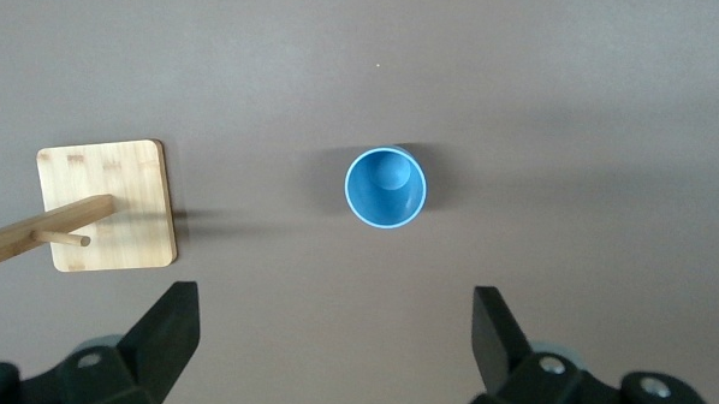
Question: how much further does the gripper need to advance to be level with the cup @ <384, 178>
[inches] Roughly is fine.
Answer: Around 15 in forward.

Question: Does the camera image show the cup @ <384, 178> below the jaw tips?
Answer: No.

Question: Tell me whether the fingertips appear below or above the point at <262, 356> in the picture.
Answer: The fingertips appear above the point at <262, 356> in the picture.

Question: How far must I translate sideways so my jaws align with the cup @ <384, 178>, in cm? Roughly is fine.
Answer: About 3 cm right, I think.

